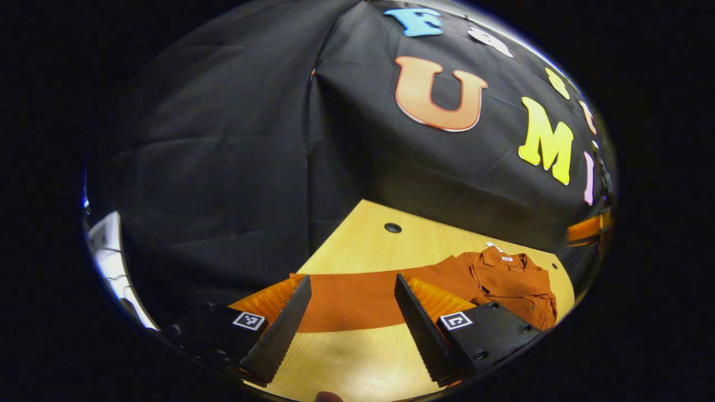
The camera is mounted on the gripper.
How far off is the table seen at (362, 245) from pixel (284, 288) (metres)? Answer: 0.301 metres
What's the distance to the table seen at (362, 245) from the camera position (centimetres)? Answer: 40.1 centimetres
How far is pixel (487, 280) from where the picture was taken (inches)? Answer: 11.7 inches
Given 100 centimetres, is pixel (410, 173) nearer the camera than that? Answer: yes
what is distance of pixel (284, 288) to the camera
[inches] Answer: 4.3 inches
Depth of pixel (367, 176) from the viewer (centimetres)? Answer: 58.4 centimetres
